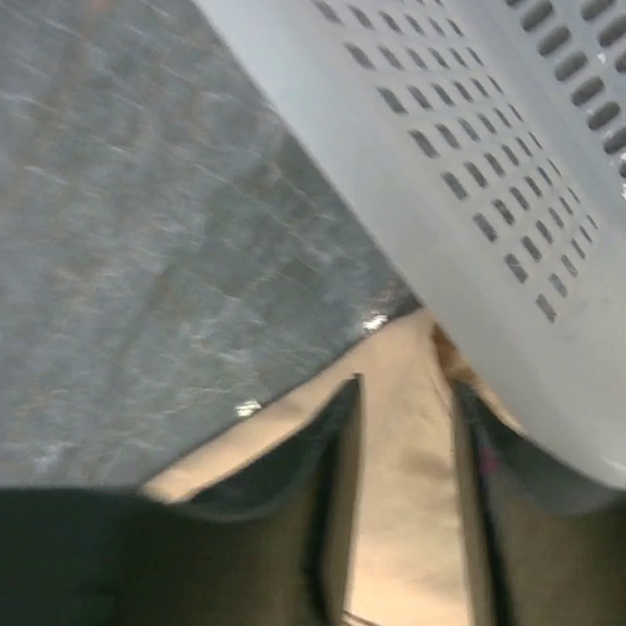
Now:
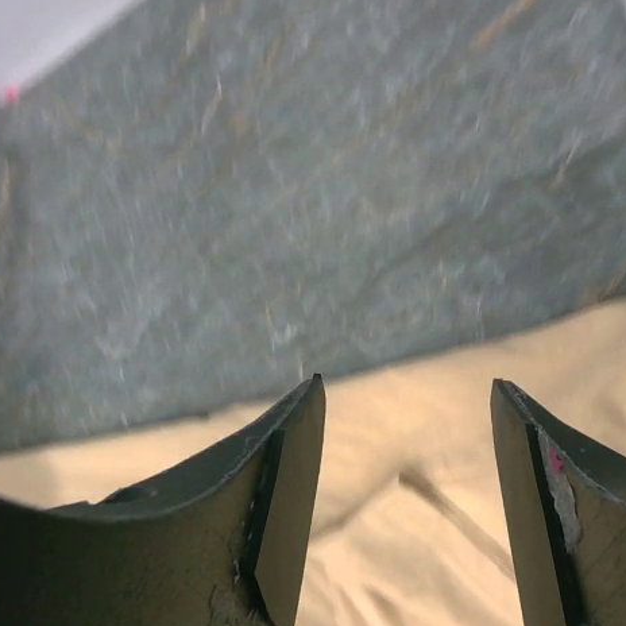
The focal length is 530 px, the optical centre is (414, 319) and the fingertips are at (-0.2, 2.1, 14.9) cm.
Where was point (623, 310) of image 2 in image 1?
[404, 331]
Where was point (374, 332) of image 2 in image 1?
[146, 423]
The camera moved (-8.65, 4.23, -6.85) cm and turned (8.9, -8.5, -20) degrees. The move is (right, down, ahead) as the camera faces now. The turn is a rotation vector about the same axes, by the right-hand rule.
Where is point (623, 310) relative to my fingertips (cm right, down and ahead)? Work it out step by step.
In image 1: (404, 331)
Lens distortion: small
Corrected for the turn = (404, 331) rotated by (-8.9, 8.5, 20) degrees = (464, 423)
Parallax in x = 464 - 623 = -159 px
Pixels from centre = 464 - 414 = 50 px
Depth = (focal length * move right - pixels from centre * move ahead) / parallax = (530 * (-8.65) - 50 * (-6.85)) / (-159) = (-4584.5 - (-342.5)) / (-159) = -4242 / (-159) = 26.7 cm
Right of the camera = (x - centre x) * depth / focal length = (623 - 414) * 26.7 / 530 = 10.5 cm
Down from the camera = (y - centre y) * depth / focal length = (310 - 319) * 26.7 / 530 = -0.5 cm
From the fingertips = (right, down, depth) - fingertips = (10.5, -0.5, 26.7) - (-0.2, 2.1, 14.9) = (10.7, -2.6, 11.8) cm
Between the fingers? no
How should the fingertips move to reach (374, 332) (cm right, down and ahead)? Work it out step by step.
In image 1: (146, 423)
Lens distortion: small
Corrected for the turn = (146, 423) rotated by (-8.9, 8.5, 20) degrees = (199, 417)
Parallax in x = 199 - 374 = -175 px
Pixels from centre = 199 - 414 = -215 px
Depth = (focal length * move right - pixels from centre * move ahead) / parallax = (530 * (-8.65) - (-215) * (-6.85)) / (-175) = (-4584.5 - 1472.75) / (-175) = -6057.25 / (-175) = 34.6 cm
Right of the camera = (x - centre x) * depth / focal length = (374 - 414) * 34.6 / 530 = -2.6 cm
Down from the camera = (y - centre y) * depth / focal length = (332 - 319) * 34.6 / 530 = 0.8 cm
From the fingertips = (right, down, depth) - fingertips = (-2.6, 0.8, 34.6) - (-0.2, 2.1, 14.9) = (-2.4, -1.3, 19.7) cm
Between the fingers? no
